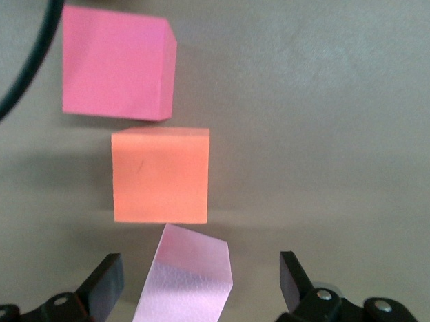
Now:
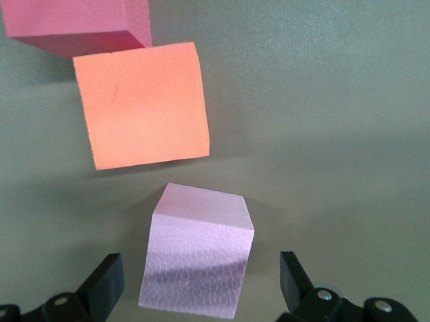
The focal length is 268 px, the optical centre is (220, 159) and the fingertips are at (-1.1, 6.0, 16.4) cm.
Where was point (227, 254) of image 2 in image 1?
[208, 300]
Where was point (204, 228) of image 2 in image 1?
[193, 278]
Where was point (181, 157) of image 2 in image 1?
[184, 221]
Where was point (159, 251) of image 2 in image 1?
[153, 290]
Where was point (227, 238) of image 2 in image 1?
[210, 287]
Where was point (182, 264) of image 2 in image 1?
[171, 303]
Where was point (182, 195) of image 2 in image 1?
[178, 240]
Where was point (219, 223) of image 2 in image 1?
[205, 275]
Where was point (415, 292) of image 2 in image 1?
out of view
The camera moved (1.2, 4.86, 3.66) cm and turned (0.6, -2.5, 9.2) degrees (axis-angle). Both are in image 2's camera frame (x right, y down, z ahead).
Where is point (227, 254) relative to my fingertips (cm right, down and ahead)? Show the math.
Match in image 1: (208, 300)
Lens distortion: small
With the camera's turn undone = (208, 300) rotated by (-0.6, 2.5, -9.2) degrees = (243, 303)
Disparity in y = 303 - 254 = 49 px
Pixels from centre = 303 - 159 = 144 px
Depth = (focal length * move down - pixels from centre * move ahead) / disparity = (268 * 4.86 - 144 * 3.66) / 49 = (1302.48 - 527.04) / 49 = 775.44 / 49 = 15.8 cm
Right of the camera = (x - centre x) * depth / focal length = (227 - 220) * 15.8 / 268 = 0.4 cm
Down from the camera = (y - centre y) * depth / focal length = (254 - 159) * 15.8 / 268 = 5.6 cm
From the fingertips = (right, down, depth) - fingertips = (0.4, 5.6, 15.8) - (-1.1, 6.0, 16.4) = (1.5, -0.4, -0.6) cm
Between the fingers? yes
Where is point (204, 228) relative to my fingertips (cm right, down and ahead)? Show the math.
Match in image 1: (193, 278)
Lens distortion: small
With the camera's turn undone = (193, 278) rotated by (-0.6, 2.5, -9.2) degrees = (224, 283)
Disparity in y = 283 - 228 = 55 px
Pixels from centre = 283 - 159 = 124 px
Depth = (focal length * move down - pixels from centre * move ahead) / disparity = (268 * 4.86 - 124 * 3.66) / 55 = (1302.48 - 453.84) / 55 = 848.64 / 55 = 15.4 cm
Right of the camera = (x - centre x) * depth / focal length = (204 - 220) * 15.4 / 268 = -0.9 cm
Down from the camera = (y - centre y) * depth / focal length = (228 - 159) * 15.4 / 268 = 4.0 cm
From the fingertips = (right, down, depth) - fingertips = (-0.9, 4.0, 15.4) - (-1.1, 6.0, 16.4) = (0.2, -2.0, -1.0) cm
Between the fingers? no
